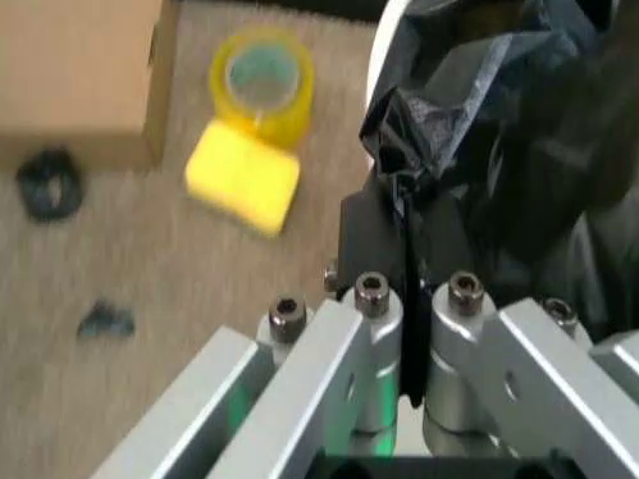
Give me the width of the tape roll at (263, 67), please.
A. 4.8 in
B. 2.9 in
A
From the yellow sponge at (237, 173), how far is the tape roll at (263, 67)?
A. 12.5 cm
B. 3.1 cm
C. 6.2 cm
A
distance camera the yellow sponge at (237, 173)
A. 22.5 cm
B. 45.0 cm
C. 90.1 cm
B
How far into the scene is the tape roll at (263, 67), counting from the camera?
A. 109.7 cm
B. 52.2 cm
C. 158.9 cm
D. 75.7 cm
B
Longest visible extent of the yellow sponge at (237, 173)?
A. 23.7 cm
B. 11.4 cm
B
